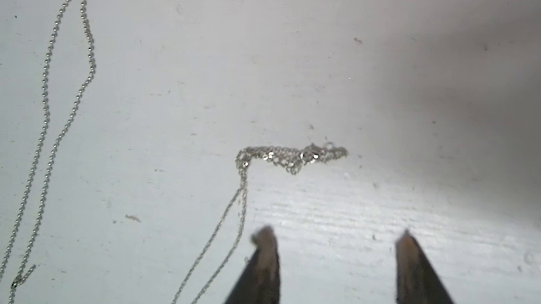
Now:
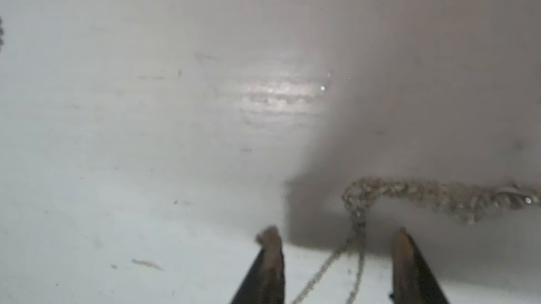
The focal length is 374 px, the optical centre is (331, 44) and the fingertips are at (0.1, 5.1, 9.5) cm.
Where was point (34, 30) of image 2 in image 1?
[109, 70]
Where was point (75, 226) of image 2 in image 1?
[99, 191]
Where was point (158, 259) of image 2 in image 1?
[139, 214]
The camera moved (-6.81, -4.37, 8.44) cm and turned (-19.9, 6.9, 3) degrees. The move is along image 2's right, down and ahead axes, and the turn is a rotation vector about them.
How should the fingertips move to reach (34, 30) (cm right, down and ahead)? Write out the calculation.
In image 1: (109, 70)
Lens distortion: small
Corrected for the turn = (109, 70) rotated by (19.9, -6.9, -3) degrees = (32, -52)
Parallax in y = -52 - 30 = -82 px
Pixels from centre = -52 - 44 = -96 px
Depth = (focal length * move down - pixels from centre * move ahead) / parallax = (374 * (-4.37) - (-96) * 8.44) / (-82) = (-1634.38 - (-810.24)) / (-82) = -824.14 / (-82) = 10.1 cm
Right of the camera = (x - centre x) * depth / focal length = (34 - 331) * 10.1 / 374 = -8.0 cm
Down from the camera = (y - centre y) * depth / focal length = (30 - 44) * 10.1 / 374 = -0.4 cm
From the fingertips = (right, down, depth) - fingertips = (-8.0, -0.4, 10.1) - (0.1, 5.1, 9.5) = (-8.1, -5.5, 0.6) cm
Is that point where the fingertips would close? no
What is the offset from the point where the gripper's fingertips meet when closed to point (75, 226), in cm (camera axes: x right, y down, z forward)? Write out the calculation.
In image 1: (99, 191)
Lens distortion: small
Corrected for the turn = (99, 191) rotated by (19.9, -6.9, -3) degrees = (58, 73)
Parallax in y = 73 - 226 = -153 px
Pixels from centre = 73 - 44 = 29 px
Depth = (focal length * move down - pixels from centre * move ahead) / parallax = (374 * (-4.37) - 29 * 8.44) / (-153) = (-1634.38 - 244.76) / (-153) = -1879.14 / (-153) = 12.3 cm
Right of the camera ~ -8.5 cm
Down from the camera ~ 5.6 cm
From the fingertips = (right, down, depth) - fingertips = (-8.5, 5.6, 12.3) - (0.1, 5.1, 9.5) = (-8.6, 0.5, 2.8) cm
Is that point where the fingertips would close? no
